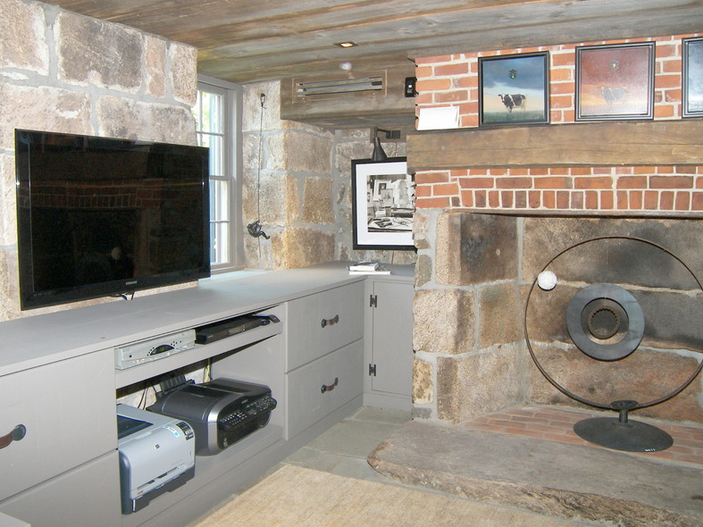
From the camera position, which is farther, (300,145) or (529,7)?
(300,145)

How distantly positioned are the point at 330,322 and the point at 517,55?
5.45ft

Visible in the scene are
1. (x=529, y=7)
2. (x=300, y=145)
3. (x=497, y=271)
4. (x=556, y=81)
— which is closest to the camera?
(x=529, y=7)

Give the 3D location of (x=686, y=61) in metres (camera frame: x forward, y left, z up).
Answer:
(2.59, -1.41, 0.85)

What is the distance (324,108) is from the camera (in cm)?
366

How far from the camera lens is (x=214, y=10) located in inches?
94.1

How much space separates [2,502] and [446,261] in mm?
2134

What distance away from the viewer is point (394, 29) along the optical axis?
261 cm

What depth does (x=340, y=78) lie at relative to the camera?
356 centimetres

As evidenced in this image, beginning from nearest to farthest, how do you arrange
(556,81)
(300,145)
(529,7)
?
(529,7) → (556,81) → (300,145)

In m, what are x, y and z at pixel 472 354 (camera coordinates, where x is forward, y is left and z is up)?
(3.23, -0.63, -0.47)

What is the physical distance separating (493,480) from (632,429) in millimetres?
918

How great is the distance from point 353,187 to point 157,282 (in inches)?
75.5

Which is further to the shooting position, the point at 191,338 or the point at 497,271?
the point at 497,271

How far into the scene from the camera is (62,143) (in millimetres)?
2321

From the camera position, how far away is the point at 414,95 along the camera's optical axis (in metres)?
3.22

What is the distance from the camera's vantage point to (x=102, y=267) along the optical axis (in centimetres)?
251

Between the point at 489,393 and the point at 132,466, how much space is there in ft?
6.29

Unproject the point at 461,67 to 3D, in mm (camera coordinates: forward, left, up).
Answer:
(2988, -537, 961)

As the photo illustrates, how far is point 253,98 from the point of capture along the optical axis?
12.9 ft

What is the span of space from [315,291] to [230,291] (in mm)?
454

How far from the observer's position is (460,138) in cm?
292

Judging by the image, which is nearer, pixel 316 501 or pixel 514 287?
pixel 316 501
